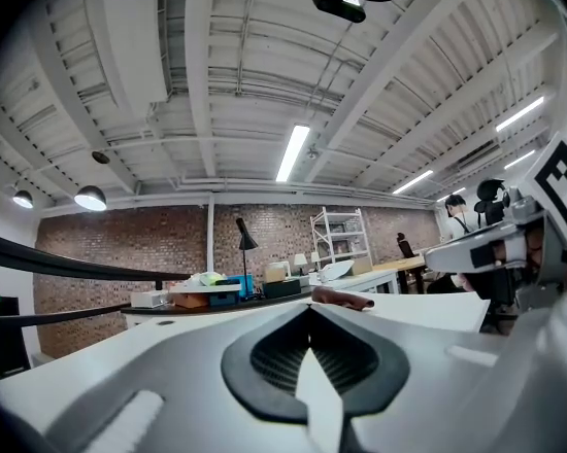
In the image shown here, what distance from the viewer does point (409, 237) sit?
13.561 feet

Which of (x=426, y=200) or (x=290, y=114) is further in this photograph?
(x=426, y=200)

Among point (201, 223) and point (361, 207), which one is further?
point (361, 207)

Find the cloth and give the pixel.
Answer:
[342, 298]

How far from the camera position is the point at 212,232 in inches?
117.12

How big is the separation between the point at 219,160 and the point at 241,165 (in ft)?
1.453

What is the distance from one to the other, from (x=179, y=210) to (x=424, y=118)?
4.965 m

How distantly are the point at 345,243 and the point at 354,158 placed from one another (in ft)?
6.165

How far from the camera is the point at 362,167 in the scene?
3163mm

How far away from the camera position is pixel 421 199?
425.2 centimetres

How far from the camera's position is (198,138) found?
1.820 m

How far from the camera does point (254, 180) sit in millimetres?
2925

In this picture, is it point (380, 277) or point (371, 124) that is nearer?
point (380, 277)

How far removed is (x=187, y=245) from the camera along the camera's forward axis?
2.815 meters

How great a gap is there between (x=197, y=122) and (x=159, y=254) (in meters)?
2.460

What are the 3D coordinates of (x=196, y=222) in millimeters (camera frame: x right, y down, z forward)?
(-1751, -75, 2977)

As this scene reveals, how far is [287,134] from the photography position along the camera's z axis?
233.0 cm

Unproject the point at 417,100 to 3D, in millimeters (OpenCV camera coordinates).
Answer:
(1962, -1977, 1463)
